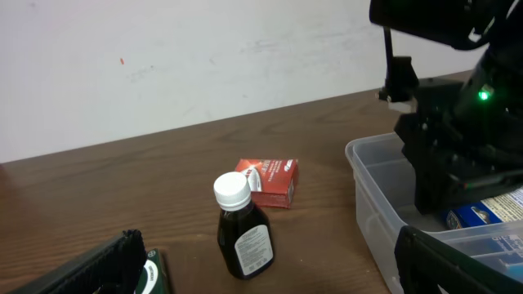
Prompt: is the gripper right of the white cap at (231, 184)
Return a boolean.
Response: True

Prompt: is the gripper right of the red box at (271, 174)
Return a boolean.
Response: False

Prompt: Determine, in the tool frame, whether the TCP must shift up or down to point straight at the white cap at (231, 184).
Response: It's down in the gripper's frame.

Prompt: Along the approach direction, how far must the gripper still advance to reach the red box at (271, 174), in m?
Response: Around 0.228 meters to go.

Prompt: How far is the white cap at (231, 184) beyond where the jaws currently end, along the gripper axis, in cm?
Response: About 11.4 centimeters.

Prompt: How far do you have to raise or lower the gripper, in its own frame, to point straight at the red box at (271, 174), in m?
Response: Move the gripper 0.114 meters down.

